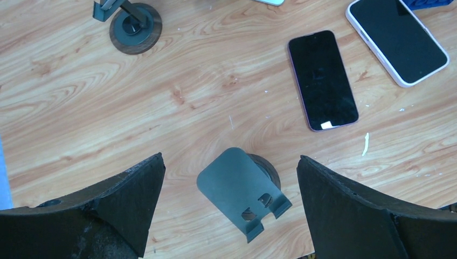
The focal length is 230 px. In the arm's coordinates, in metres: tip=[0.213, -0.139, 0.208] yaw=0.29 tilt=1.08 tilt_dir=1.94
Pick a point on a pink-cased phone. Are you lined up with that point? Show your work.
Pink-cased phone: at (397, 38)
Where the gripper would land if lowered straight down: (245, 166)
Error right in the image: about 0.215 m
Error up in the image: about 0.186 m
Image right, in the arm's axes = (cos(yaw), sin(yaw)) = (cos(0.29), sin(0.29)) = (0.958, 0.286)
Image up, in the arm's axes = (-sin(yaw), cos(yaw)) = (-0.286, 0.958)
Move = error right * image right + error up * image up = 0.215 * (0.958, 0.286) + 0.186 * (-0.286, 0.958) = (0.153, 0.240) m
Target = tip + move = (0.213, -0.139) + (0.153, 0.240) = (0.366, 0.101) m
Length of the move = sqrt(0.153^2 + 0.240^2) = 0.285 m
Lined up (within 0.02 m)? 0.285 >= 0.02, so no
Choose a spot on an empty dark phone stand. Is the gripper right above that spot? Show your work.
Empty dark phone stand: at (243, 191)
Where the gripper would land if lowered straight down: (245, 166)
Error right in the image: about -0.003 m
Error up in the image: about -0.028 m
Image right, in the arm's axes = (cos(yaw), sin(yaw)) = (cos(0.29), sin(0.29)) = (0.958, 0.286)
Image up, in the arm's axes = (-sin(yaw), cos(yaw)) = (-0.286, 0.958)
Move = error right * image right + error up * image up = -0.003 * (0.958, 0.286) + (-0.028) * (-0.286, 0.958) = (0.005, -0.028) m
Target = tip + move = (0.213, -0.139) + (0.005, -0.028) = (0.218, -0.167) m
Length of the move = sqrt(0.005^2 + (-0.028)^2) = 0.028 m
Lined up (within 0.02 m)? 0.028 >= 0.02, so no
